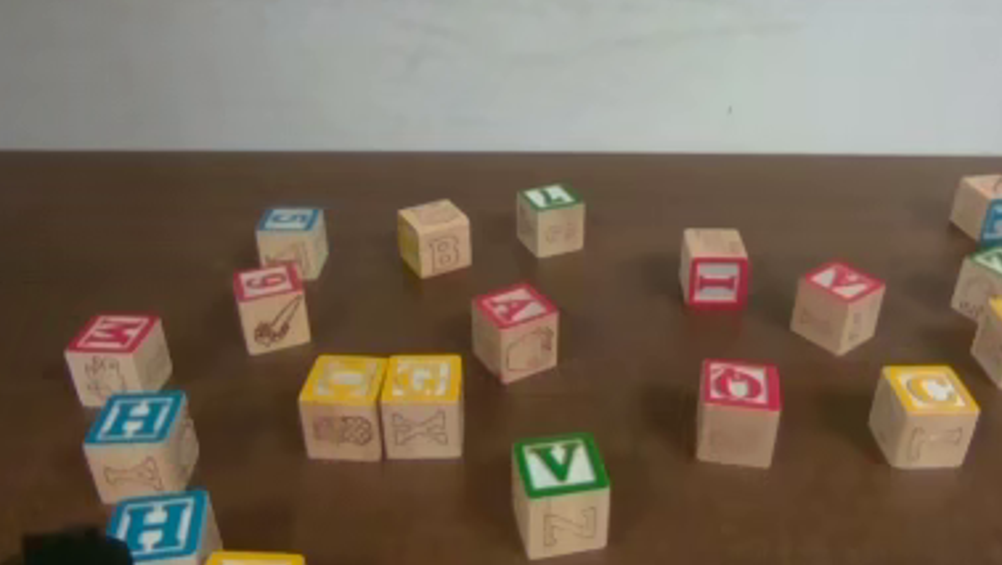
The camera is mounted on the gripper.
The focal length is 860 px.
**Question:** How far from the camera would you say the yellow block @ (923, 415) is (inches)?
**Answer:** Around 13.3 inches.

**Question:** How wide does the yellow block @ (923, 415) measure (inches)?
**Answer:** Around 1.6 inches.

